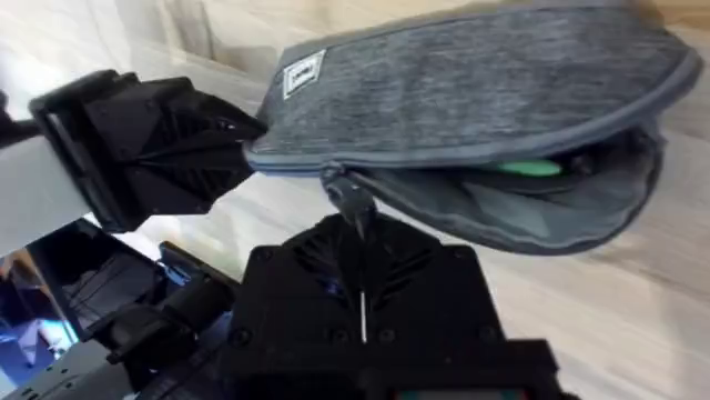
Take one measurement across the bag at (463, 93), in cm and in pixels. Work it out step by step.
Actual span ≈ 19.5 cm
Edge pixels: (309, 42), (661, 159)
Span in the image = √((661 − 309)² + (159 − 42)²) = 371 px
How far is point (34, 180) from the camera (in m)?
0.248
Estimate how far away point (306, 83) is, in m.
0.234
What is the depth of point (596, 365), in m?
0.297
